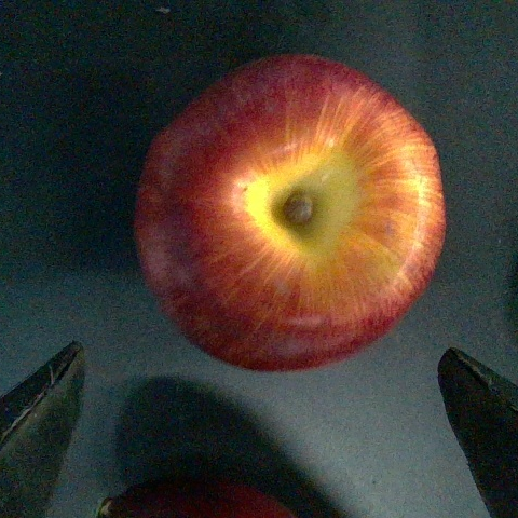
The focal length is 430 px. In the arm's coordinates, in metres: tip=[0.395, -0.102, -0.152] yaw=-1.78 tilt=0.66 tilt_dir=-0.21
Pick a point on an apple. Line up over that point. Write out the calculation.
Apple: pixel (291, 210)
Where the gripper would land: (260, 360)
Error right in the picture ≈ 0.006 m
Error up in the picture ≈ 0.033 m
Picture right, in the arm's axes = (cos(yaw), sin(yaw)) = (cos(-1.78), sin(-1.78)) = (-0.208, -0.978)
Picture up, in the arm's axes = (-sin(yaw), cos(yaw)) = (0.978, -0.208)
Move = error right × picture right + error up × picture up = 0.006 × (-0.208, -0.978) + 0.033 × (0.978, -0.208) = (0.031, -0.013) m
Goal = tip + move = (0.395, -0.102) + (0.031, -0.013) = (0.426, -0.115) m
Length of the move = √(0.031² + (-0.013)²) = 0.034 m
Lined up to begin with (within 0.02 m)? 0.034 ≥ 0.02, so no
